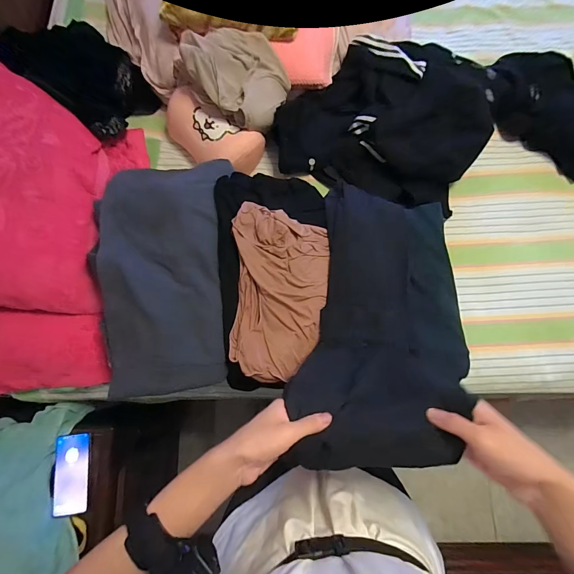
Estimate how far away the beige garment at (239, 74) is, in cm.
79.4
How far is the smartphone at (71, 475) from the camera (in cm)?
70.1
